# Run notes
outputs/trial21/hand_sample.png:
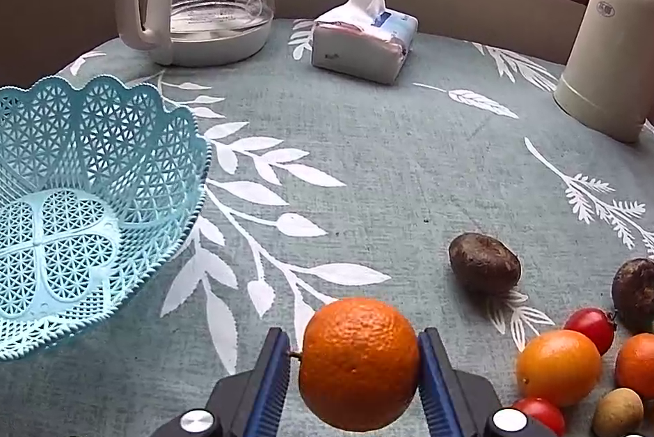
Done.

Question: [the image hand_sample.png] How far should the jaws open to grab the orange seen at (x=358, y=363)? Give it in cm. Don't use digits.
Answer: three centimetres

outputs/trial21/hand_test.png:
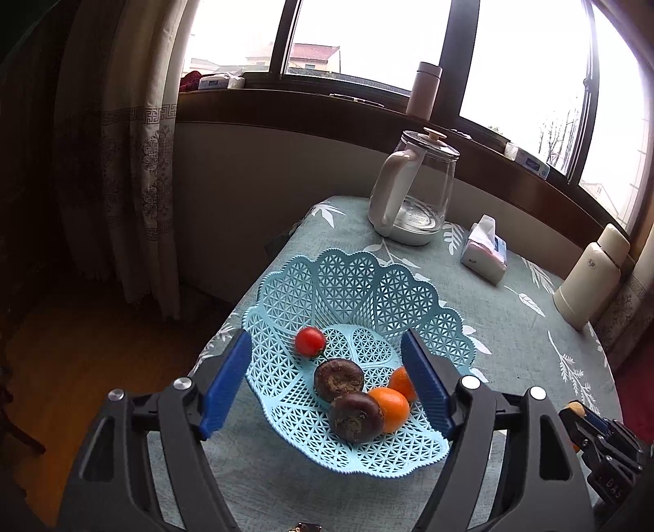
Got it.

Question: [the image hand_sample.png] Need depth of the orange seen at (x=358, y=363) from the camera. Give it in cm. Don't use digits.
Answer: ten centimetres

